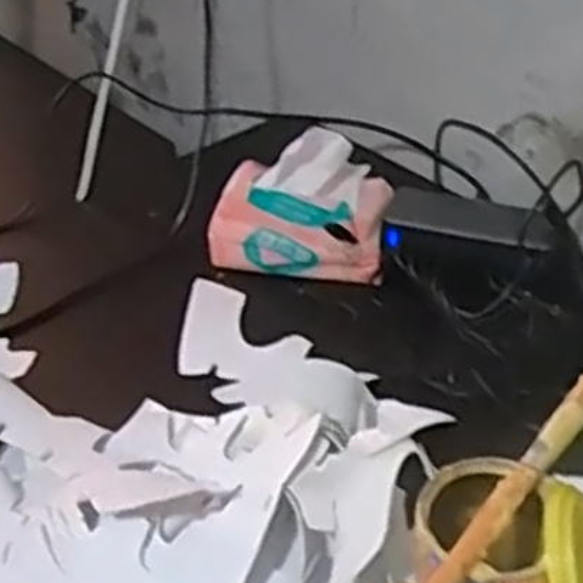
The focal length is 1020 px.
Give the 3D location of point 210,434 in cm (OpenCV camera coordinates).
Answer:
(-5.0, 8.7, 63.5)

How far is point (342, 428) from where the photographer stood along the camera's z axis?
23.93 inches

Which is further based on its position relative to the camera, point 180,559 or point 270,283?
point 270,283

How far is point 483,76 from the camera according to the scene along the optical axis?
0.826m

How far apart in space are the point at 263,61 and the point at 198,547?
61.9 cm

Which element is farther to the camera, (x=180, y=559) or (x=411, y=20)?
(x=411, y=20)

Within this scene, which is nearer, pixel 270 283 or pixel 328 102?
pixel 270 283

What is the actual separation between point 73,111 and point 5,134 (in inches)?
11.93

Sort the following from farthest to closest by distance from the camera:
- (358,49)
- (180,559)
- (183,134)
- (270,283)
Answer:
(183,134)
(358,49)
(270,283)
(180,559)

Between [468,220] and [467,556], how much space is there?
1.427 feet

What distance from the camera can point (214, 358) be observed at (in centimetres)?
71.9

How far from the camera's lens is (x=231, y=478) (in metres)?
0.606

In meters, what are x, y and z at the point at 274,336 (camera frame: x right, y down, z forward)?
(-0.012, 0.032, 0.738)

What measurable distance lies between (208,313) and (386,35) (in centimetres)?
31.9

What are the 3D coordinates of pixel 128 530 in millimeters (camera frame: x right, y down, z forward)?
(-88, 128, 563)

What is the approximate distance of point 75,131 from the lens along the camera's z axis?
0.895m

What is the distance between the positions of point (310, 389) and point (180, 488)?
12.2 cm

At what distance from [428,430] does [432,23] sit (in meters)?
0.381

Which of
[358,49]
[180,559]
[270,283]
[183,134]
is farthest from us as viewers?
[183,134]

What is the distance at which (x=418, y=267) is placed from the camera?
2.381 feet

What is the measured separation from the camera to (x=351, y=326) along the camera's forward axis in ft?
2.414

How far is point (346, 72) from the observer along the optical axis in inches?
37.58

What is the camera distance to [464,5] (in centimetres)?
81.5
